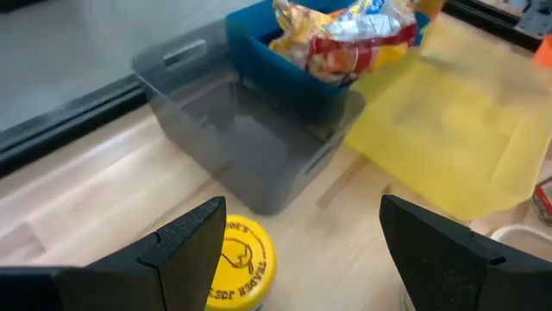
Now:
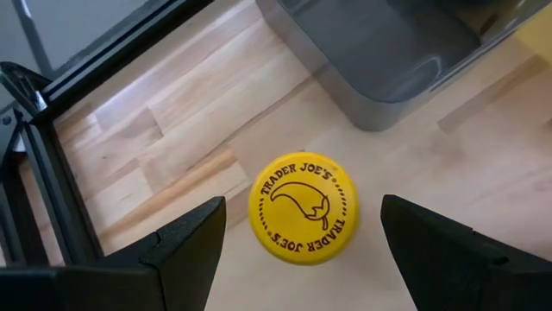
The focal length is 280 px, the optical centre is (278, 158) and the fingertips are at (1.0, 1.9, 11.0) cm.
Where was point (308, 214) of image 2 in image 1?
[235, 263]
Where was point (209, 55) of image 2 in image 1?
[111, 165]
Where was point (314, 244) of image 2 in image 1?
[244, 287]
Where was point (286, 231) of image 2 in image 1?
[218, 283]
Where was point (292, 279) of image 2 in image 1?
out of view
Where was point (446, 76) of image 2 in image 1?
[310, 163]
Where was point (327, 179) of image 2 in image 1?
[246, 232]
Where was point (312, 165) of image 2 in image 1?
[233, 224]
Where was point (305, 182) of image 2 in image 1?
[229, 236]
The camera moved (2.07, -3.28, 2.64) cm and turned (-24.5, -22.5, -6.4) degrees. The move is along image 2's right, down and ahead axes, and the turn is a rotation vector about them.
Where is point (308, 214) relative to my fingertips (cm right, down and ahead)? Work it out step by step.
Same point in image 1: (235, 263)
Lens distortion: small
With the camera's turn undone = (235, 263) rotated by (24.5, 22.5, 6.4) degrees = (343, 139)
Shift in y = 139 − 214 = -75 px
Pixels from centre = 139 − 158 = -19 px
Depth = (focal length × move down − pixels from centre × move ahead) ÷ shift = (280 × (-3.28) − (-19) × 2.64) ÷ (-75) = (-918.4 − (-50.16)) ÷ (-75) = -868.24 ÷ (-75) = 11.6 cm
Right of the camera = (x − centre x) × depth ÷ focal length = (308 − 278) × 11.6 ÷ 280 = 1.2 cm
Down from the camera = (y − centre y) × depth ÷ focal length = (214 − 158) × 11.6 ÷ 280 = 2.3 cm
From the fingertips = (right, down, depth) − fingertips = (1.2, 2.3, 11.6) − (1.0, 1.9, 11.0) = (0.2, 0.4, 0.6) cm
Would the fingertips close on that exact spot? yes
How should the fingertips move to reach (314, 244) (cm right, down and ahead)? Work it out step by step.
Same point in image 1: (244, 287)
Lens distortion: small
With the camera's turn undone = (244, 287) rotated by (24.5, 22.5, 6.4) degrees = (349, 161)
Shift in y = 161 − 244 = -83 px
Pixels from centre = 161 − 158 = 3 px
Depth = (focal length × move down − pixels from centre × move ahead) ÷ shift = (280 × (-3.28) − 3 × 2.64) ÷ (-83) = (-918.4 − 7.92) ÷ (-83) = -926.32 ÷ (-83) = 11.2 cm
Right of the camera = (x − centre x) × depth ÷ focal length = (314 − 278) × 11.2 ÷ 280 = 1.4 cm
Down from the camera = (y − centre y) × depth ÷ focal length = (244 − 158) × 11.2 ÷ 280 = 3.4 cm
From the fingertips = (right, down, depth) − fingertips = (1.4, 3.4, 11.2) − (1.0, 1.9, 11.0) = (0.4, 1.5, 0.2) cm
Would the fingertips close on that exact spot? maybe
